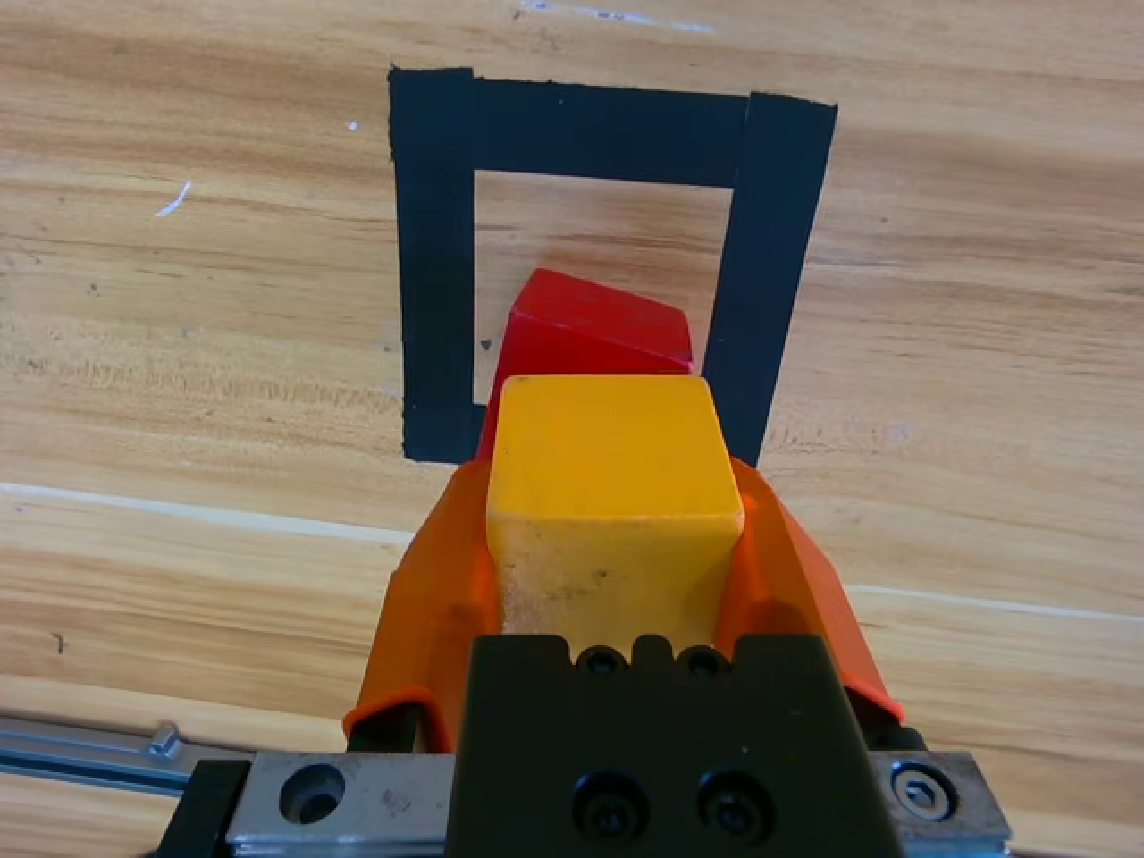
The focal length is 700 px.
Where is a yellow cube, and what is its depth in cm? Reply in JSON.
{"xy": [614, 522], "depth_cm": 11.4}
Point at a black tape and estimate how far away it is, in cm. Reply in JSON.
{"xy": [458, 124], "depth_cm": 16.5}
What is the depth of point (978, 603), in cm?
21.2
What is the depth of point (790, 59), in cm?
15.2
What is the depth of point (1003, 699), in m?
0.229
